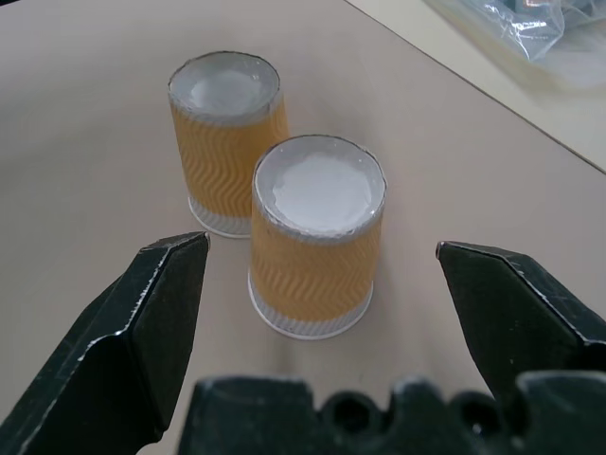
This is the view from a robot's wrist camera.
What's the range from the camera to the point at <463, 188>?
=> around 0.262 m
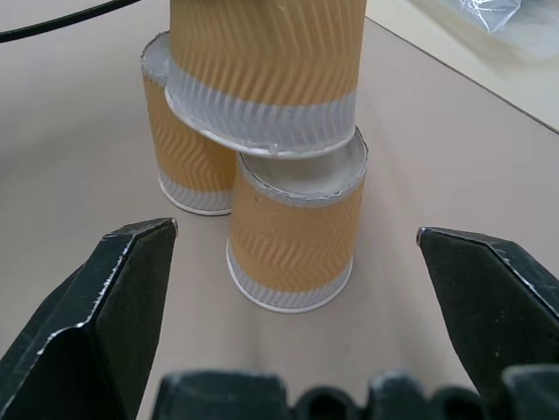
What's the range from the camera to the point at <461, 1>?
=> around 0.368 m
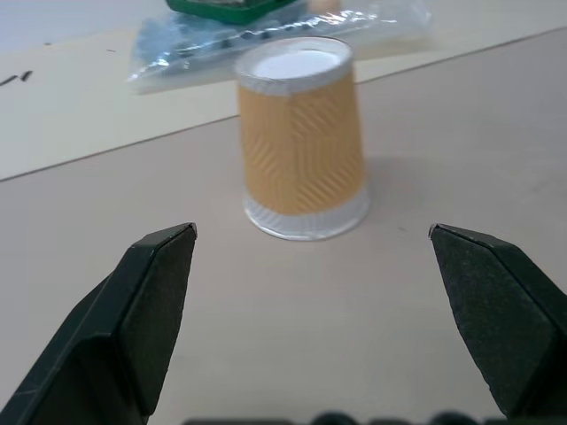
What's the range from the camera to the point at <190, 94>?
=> around 0.338 m
